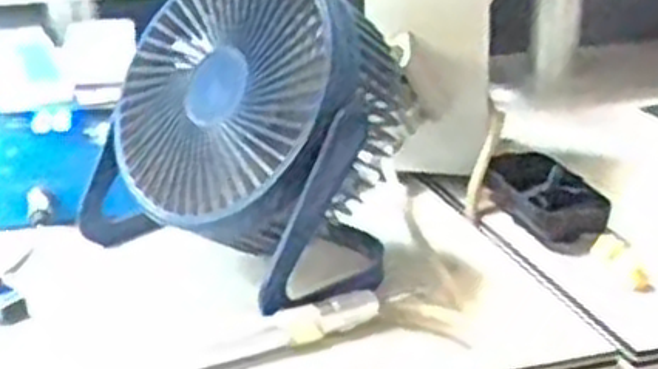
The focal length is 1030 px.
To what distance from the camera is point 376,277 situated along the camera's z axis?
0.591 metres

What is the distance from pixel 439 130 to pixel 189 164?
20.3cm

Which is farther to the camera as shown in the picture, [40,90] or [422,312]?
[40,90]

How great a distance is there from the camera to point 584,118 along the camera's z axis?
945 mm

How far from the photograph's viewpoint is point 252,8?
58.2 centimetres

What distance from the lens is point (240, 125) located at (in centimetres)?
56.5

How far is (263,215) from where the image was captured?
0.558 m

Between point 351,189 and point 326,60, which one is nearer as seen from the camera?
point 326,60

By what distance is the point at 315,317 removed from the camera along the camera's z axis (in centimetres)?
53.7

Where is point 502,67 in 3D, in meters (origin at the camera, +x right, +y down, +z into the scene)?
(0.167, -0.113, 1.005)

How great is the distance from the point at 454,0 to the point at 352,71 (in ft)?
0.551

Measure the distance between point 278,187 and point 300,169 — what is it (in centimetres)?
1.6

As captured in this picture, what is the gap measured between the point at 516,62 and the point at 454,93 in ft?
1.015

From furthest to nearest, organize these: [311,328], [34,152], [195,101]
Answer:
[34,152] > [195,101] > [311,328]

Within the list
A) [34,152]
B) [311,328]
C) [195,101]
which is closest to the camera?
[311,328]

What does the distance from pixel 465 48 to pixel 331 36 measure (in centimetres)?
18.4

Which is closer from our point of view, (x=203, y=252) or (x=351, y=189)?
(x=203, y=252)

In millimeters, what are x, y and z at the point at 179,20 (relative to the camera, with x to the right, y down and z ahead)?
(-90, -98, 619)

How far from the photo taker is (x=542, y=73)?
0.996 metres

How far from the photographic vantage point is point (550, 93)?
100.9cm

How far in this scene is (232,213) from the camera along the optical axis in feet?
1.829

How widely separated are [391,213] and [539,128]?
0.214 meters

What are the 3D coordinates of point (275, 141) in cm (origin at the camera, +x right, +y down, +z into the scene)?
(-2.8, -2.3, 54.7)
